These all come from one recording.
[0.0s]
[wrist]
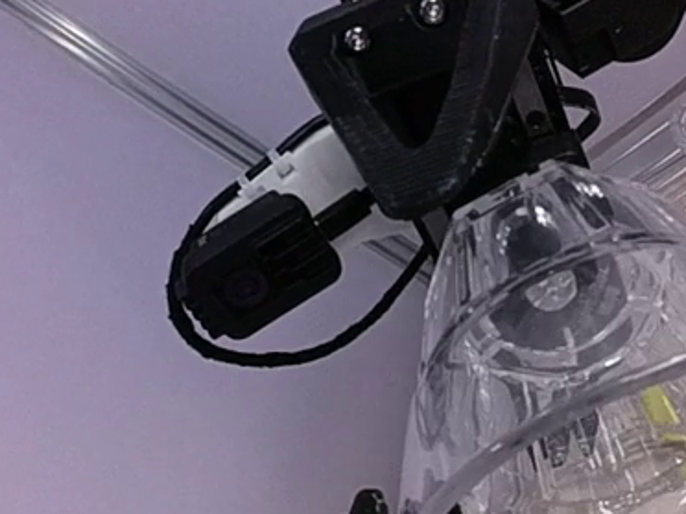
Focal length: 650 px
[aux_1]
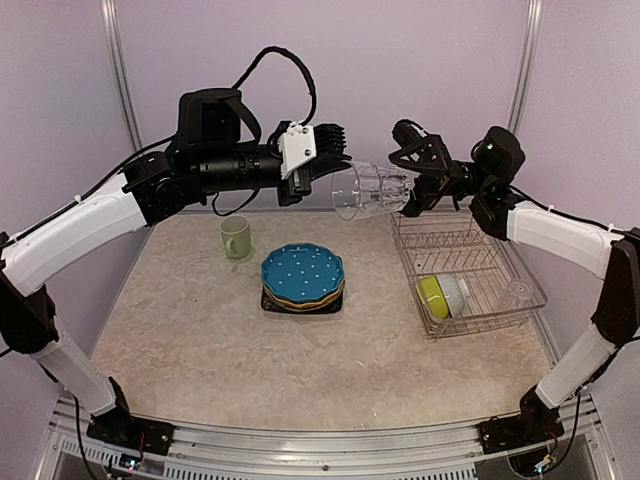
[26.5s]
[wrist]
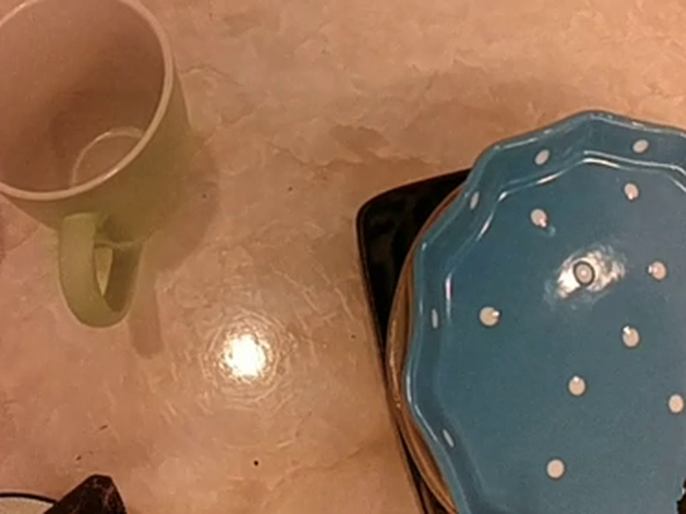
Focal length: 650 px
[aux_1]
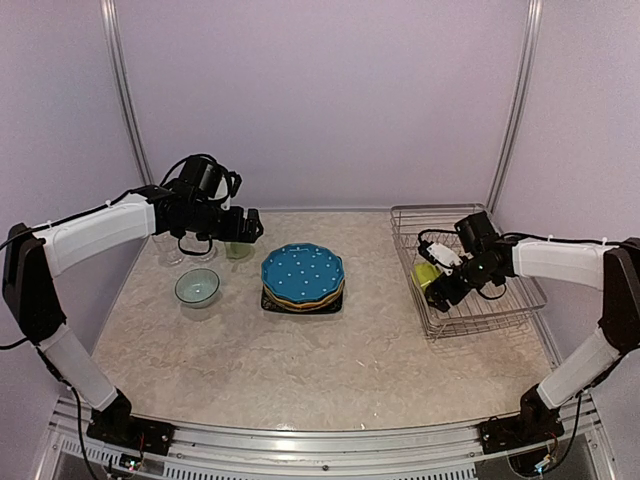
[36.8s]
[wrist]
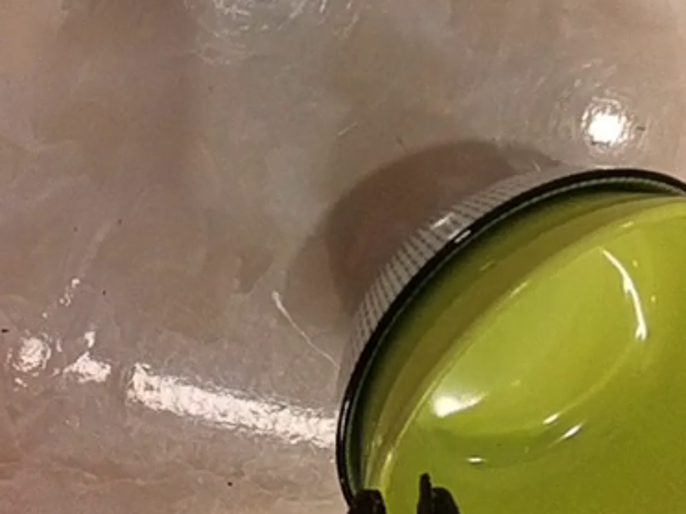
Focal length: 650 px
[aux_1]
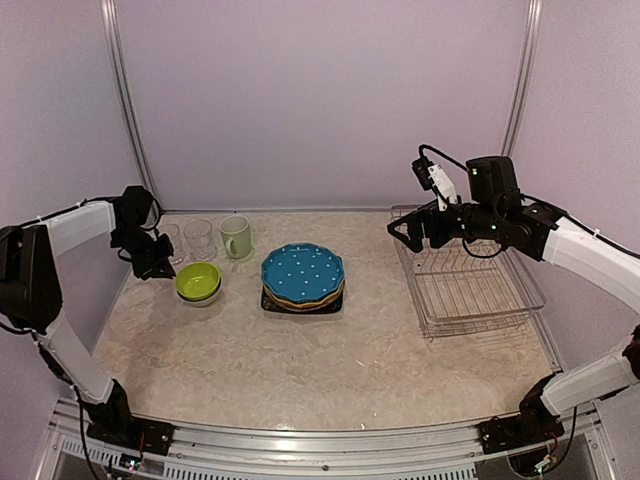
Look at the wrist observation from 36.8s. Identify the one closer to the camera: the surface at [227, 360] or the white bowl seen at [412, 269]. the white bowl seen at [412, 269]
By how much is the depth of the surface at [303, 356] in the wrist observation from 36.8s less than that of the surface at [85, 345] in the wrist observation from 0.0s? 42.0 centimeters
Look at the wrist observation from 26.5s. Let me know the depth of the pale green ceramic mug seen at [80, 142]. 29.1 centimeters
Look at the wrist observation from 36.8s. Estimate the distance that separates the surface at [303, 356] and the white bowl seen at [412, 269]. 7.7 centimeters
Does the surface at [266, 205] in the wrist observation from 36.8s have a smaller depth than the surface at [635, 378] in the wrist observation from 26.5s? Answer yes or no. yes
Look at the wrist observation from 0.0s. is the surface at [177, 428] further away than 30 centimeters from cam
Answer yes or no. yes
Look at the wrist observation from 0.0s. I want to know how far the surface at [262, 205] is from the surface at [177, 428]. 47.4 centimeters
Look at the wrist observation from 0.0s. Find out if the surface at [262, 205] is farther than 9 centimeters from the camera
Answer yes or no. yes
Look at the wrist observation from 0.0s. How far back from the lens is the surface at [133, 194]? 71.9 centimeters
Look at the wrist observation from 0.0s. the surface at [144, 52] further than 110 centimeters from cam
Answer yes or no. no
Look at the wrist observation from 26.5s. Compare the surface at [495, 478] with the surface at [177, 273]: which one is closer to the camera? the surface at [495, 478]
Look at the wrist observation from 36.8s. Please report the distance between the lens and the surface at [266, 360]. 18.8 centimeters
